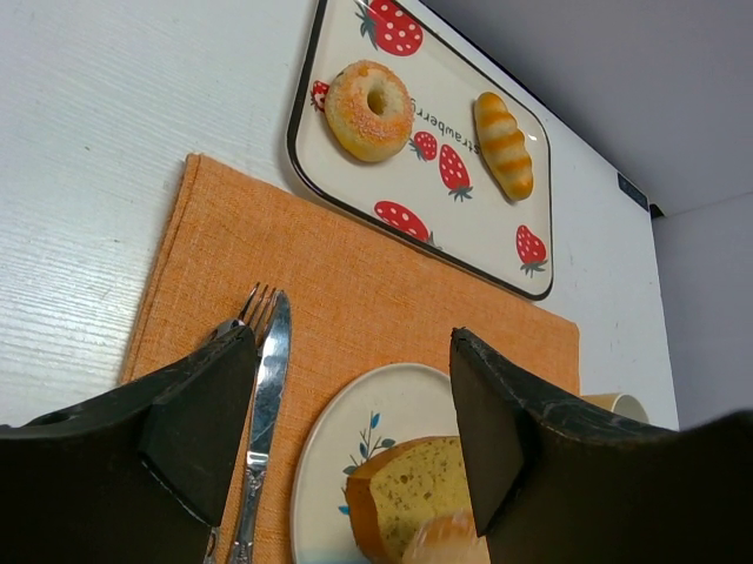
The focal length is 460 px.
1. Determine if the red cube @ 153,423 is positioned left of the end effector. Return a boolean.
No red cube in view.
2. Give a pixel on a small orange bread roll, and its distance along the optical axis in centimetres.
438,538, 26.1 cm
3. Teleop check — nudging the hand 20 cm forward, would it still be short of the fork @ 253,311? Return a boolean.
False
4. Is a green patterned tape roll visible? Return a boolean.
False
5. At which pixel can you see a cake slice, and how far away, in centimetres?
406,488, 32.6 cm
